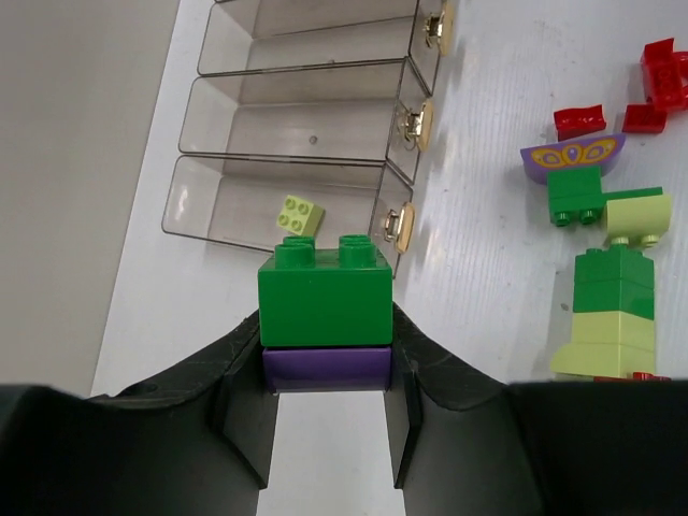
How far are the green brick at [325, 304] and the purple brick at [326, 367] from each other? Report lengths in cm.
The distance separating the green brick at [325, 304] and the purple brick at [326, 367] is roughly 1.6 cm.
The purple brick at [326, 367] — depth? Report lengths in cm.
The z-distance from the camera to the purple brick at [326, 367] is 10.3 cm.
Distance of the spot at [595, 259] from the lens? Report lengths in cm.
From the lens, the spot at [595, 259] is about 26.3 cm away.
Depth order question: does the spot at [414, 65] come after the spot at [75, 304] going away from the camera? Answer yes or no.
no
